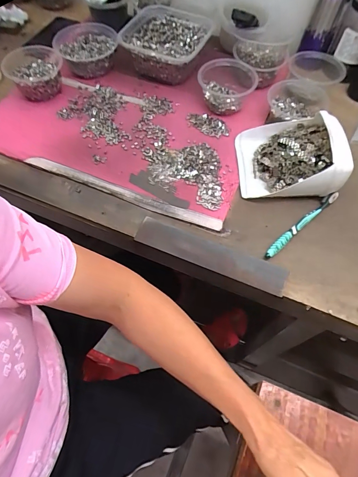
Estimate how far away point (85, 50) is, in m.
0.662
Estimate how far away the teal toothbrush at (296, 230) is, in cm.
53.1
